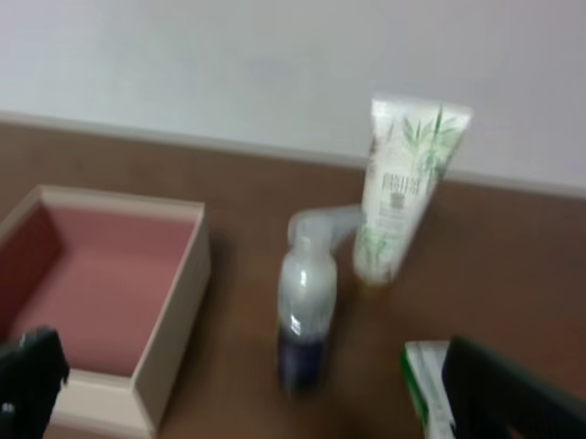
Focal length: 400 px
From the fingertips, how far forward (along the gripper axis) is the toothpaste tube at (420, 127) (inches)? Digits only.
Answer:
9.6
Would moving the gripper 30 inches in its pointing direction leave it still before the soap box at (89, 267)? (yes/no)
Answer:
no
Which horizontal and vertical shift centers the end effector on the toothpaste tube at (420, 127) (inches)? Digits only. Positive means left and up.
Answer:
-5.3, +0.2
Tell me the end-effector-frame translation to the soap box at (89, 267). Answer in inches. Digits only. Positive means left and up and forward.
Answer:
+7.2, -6.7, +12.4
